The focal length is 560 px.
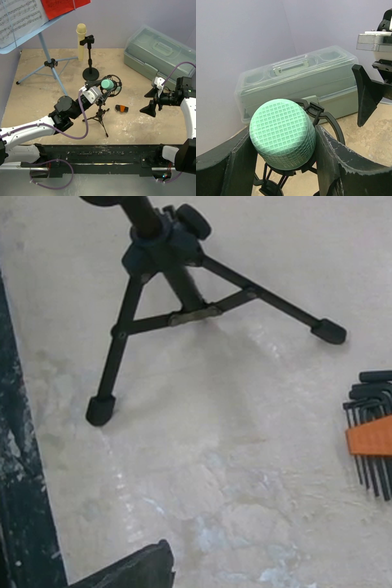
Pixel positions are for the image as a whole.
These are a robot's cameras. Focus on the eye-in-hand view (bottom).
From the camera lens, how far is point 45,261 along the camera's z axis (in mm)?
465

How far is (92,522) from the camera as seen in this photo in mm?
364

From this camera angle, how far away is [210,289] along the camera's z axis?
1.341ft

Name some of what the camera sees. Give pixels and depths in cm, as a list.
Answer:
- small tripod (159, 258): 32.2 cm

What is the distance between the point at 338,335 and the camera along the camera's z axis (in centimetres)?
35.1

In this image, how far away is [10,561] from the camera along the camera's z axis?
1.227ft

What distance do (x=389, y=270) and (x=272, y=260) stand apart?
0.083m

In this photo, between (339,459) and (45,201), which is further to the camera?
(45,201)

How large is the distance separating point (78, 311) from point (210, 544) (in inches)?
7.82

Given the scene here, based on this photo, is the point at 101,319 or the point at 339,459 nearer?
the point at 339,459

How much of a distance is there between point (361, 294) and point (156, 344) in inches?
5.63

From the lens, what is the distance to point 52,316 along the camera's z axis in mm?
441

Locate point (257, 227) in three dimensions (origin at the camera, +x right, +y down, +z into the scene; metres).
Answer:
(0.046, -0.120, 0.419)

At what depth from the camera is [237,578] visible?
0.321m

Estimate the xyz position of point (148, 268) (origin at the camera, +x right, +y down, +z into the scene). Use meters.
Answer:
(-0.024, -0.067, 0.326)

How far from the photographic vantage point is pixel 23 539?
0.377m

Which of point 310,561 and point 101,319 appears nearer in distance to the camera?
point 310,561

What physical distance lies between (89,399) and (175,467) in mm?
68
